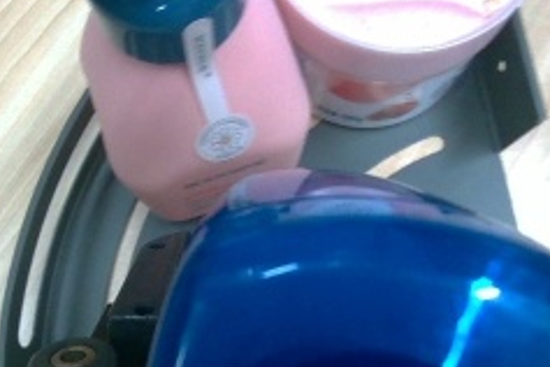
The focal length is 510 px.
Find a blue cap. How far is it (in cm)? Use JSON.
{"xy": [147, 8], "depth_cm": 10.7}
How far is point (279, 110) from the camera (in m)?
0.152
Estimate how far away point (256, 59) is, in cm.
13.7
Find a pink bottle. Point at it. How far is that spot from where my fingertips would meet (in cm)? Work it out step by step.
Where the fingertips would meet: at (277, 291), depth ≈ 11.4 cm
Pink bottle: at (191, 68), depth ≈ 12.5 cm
Forward = object depth − fingertip depth = 12.5 − 11.4 = 1.1 cm
Right of the fingertips ≈ -2.0 cm
Down from the fingertips ≈ -5.5 cm
Distance = √(forward² + right² + down²) = √(1.1² + (-2.0)² + (-5.5)²) = 6.0 cm
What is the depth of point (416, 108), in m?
0.217
